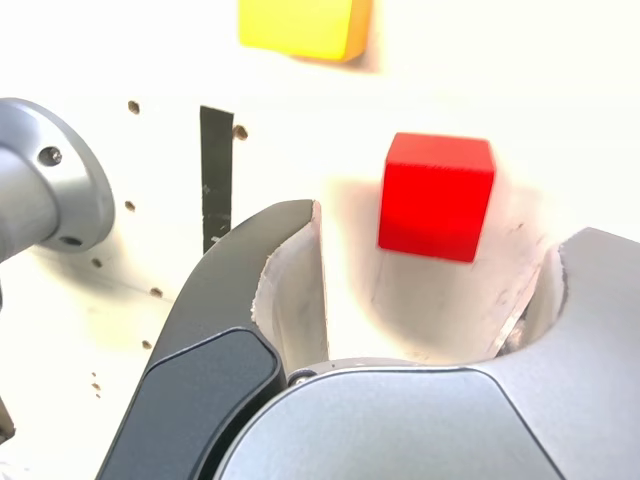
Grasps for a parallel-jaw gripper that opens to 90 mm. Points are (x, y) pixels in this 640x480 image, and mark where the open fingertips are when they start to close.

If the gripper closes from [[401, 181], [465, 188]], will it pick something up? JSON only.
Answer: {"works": false, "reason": "too_narrow"}

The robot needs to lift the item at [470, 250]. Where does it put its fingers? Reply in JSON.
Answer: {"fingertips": [[365, 176], [505, 193]]}

